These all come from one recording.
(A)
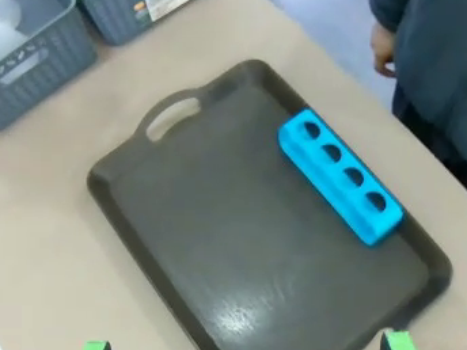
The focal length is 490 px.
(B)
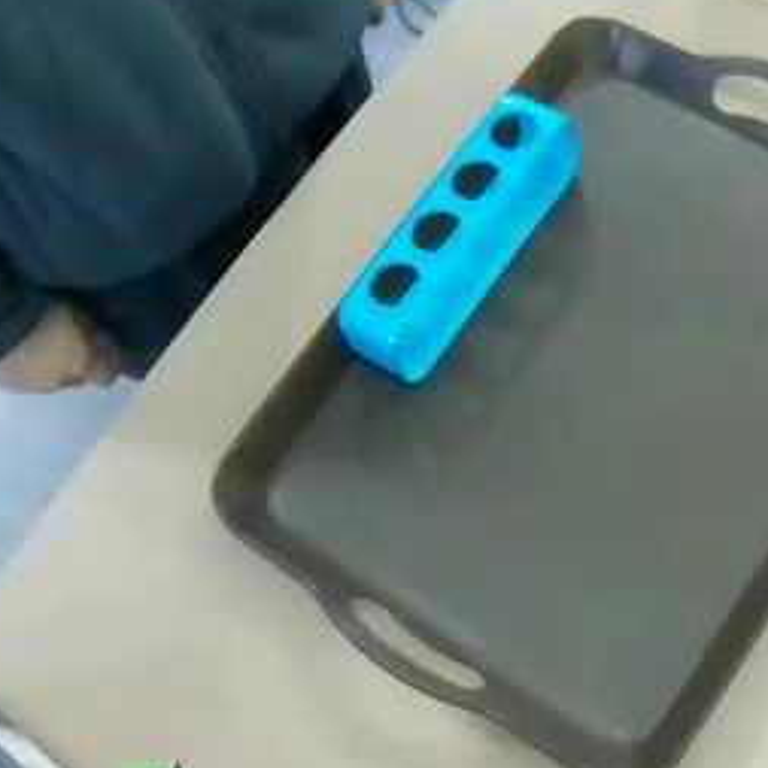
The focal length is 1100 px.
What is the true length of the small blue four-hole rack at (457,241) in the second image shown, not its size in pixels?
178 mm

